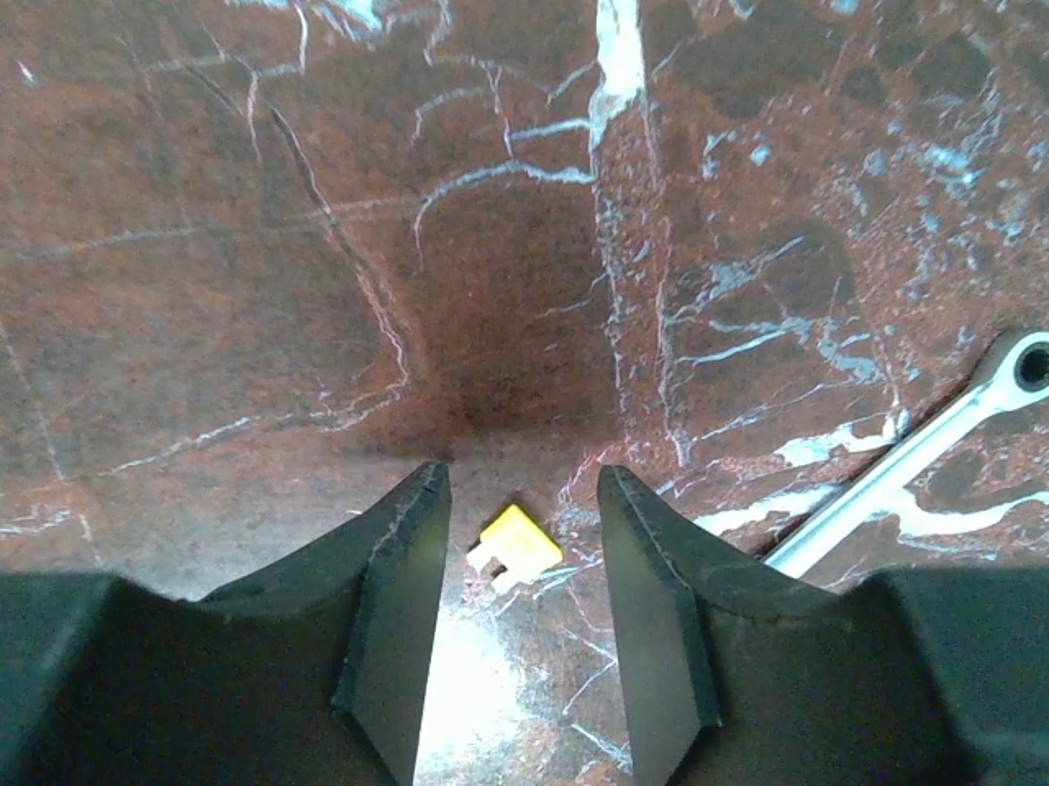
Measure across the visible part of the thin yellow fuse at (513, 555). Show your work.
Actual size ≈ 1.9 cm
Edges: (487, 528), (535, 578)
Size in pixels = √((535 - 487)² + (578 - 528)²) = 69 px
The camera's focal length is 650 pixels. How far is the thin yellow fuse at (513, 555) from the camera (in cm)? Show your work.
Depth = focal length × actual size / size in pixels = 650 × 1.9 / 69 = 17.9 cm
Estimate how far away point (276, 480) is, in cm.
15.4
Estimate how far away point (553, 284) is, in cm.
15.1
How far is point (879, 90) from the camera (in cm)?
14.9
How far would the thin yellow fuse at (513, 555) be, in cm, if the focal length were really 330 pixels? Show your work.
Depth = focal length × actual size / size in pixels = 330 × 1.9 / 69 = 9.1 cm
